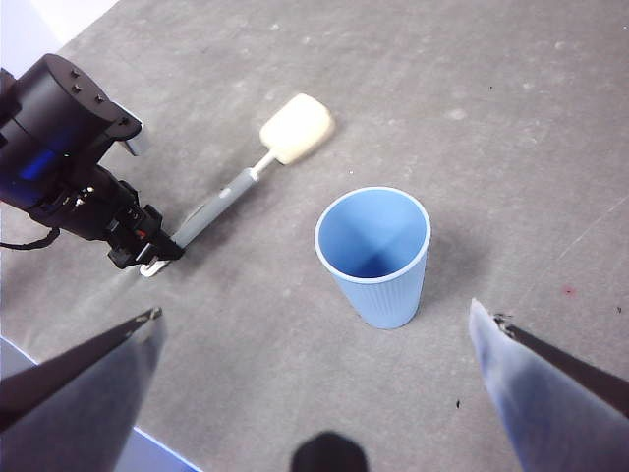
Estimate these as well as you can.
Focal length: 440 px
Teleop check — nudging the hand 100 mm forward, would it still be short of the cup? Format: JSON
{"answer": true}

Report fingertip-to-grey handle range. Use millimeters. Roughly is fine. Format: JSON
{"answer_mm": 376}

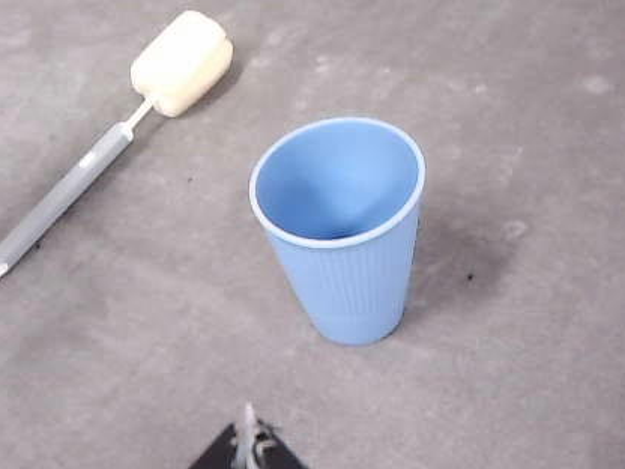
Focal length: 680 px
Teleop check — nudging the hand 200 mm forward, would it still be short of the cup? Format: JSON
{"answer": true}

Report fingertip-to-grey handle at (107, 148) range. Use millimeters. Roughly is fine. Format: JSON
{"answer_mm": 413}

